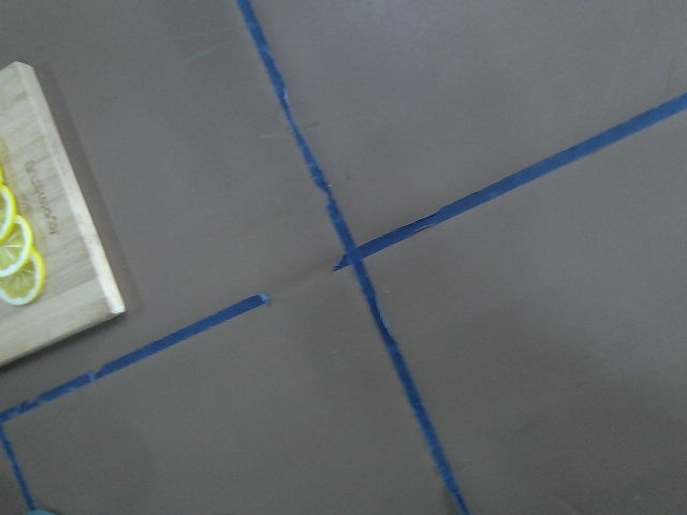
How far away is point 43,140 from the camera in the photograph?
0.43 meters

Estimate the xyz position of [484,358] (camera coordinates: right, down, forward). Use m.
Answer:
(0.106, 0.078, 0.376)

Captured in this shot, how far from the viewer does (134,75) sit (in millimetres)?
422

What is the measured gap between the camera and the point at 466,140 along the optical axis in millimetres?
367

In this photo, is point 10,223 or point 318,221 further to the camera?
point 10,223

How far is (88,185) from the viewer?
0.44 metres

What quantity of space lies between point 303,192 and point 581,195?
20.6cm

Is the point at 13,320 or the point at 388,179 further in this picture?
the point at 13,320

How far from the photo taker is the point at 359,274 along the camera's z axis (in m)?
0.39

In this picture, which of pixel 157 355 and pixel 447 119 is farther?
pixel 157 355

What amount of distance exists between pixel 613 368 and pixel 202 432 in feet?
1.10

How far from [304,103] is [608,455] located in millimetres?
350

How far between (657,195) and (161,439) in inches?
17.49

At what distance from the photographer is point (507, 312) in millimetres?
370

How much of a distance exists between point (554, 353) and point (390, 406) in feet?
0.43

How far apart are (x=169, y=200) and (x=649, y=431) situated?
41.4 centimetres

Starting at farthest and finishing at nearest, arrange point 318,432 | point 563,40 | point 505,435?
point 318,432 → point 505,435 → point 563,40

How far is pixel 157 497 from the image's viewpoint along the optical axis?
1.478 ft

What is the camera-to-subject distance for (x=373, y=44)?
14.81 inches

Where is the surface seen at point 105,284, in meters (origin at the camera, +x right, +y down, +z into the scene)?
(-0.206, 0.025, 0.428)

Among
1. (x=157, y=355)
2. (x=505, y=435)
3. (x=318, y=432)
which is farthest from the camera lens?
(x=157, y=355)

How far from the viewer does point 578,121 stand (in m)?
0.35

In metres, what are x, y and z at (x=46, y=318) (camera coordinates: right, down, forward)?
(-0.266, 0.056, 0.442)
